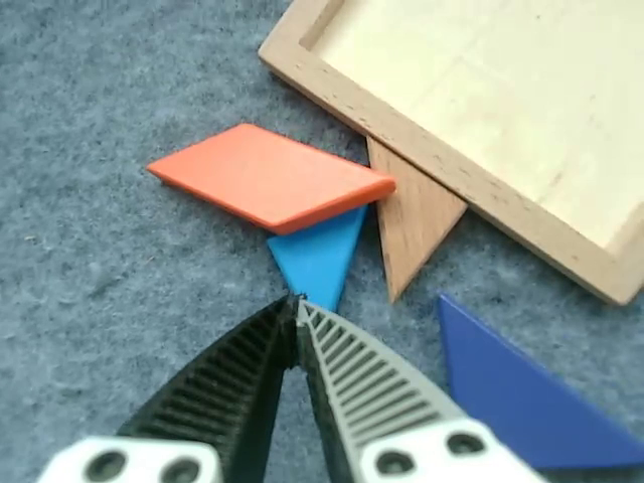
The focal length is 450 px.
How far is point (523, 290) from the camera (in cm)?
12.4
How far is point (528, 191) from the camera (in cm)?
12.2
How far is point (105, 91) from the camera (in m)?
0.147
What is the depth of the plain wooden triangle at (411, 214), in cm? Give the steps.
Physical size ~ 2.3 cm
Edge pixels: (379, 219), (467, 207)
Size in the image = sqrt((467 - 379)**2 + (219 - 207)**2) = 89 px
Depth = focal length * physical size / size in the image = 450 * 2.3 / 89 = 11.6 cm
